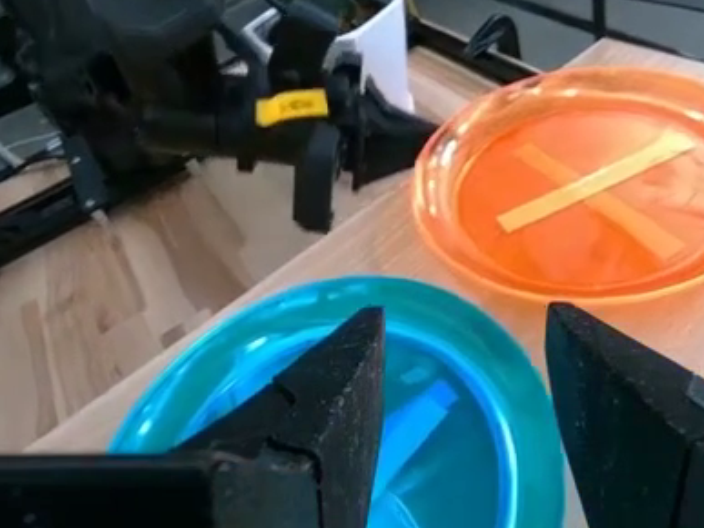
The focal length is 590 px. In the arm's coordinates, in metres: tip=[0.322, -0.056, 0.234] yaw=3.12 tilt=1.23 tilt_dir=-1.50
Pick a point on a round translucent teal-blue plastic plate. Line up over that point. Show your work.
Round translucent teal-blue plastic plate: at (466, 490)
Spot straight below the gripper: (526, 509)
Error right in the picture ≈ -0.017 m
Error up in the picture ≈ 0.009 m
Picture right, in the arm's axes = (cos(yaw), sin(yaw)) = (cos(3.12), sin(3.12)) = (-1.000, 0.022)
Picture up, in the arm's axes = (-sin(yaw), cos(yaw)) = (-0.022, -1.000)
Move = error right × picture right + error up × picture up = -0.017 × (-1.000, 0.022) + 0.009 × (-0.022, -1.000) = (0.017, -0.009) m
New position = tip + move = (0.322, -0.056) + (0.017, -0.009) = (0.339, -0.065) m
Distance to move = √(0.017² + (-0.009)²) = 0.019 m
Already lined up (within 0.02 m)? 0.019 < 0.02, so yes
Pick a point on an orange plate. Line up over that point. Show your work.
Orange plate: at (601, 182)
Spot straight below the gripper: (526, 509)
Error right in the picture ≈ 0.052 m
Error up in the picture ≈ 0.144 m
Picture right, in the arm's axes = (cos(yaw), sin(yaw)) = (cos(3.12), sin(3.12)) = (-1.000, 0.022)
Picture up, in the arm's axes = (-sin(yaw), cos(yaw)) = (-0.022, -1.000)
Move = error right × picture right + error up × picture up = 0.052 × (-1.000, 0.022) + 0.144 × (-0.022, -1.000) = (-0.055, -0.143) m
New position = tip + move = (0.322, -0.056) + (-0.055, -0.143) = (0.267, -0.199) m
Distance to move = √((-0.055)² + (-0.143)²) = 0.153 m
Already lined up (within 0.02 m)? 0.153 ≥ 0.02, so no
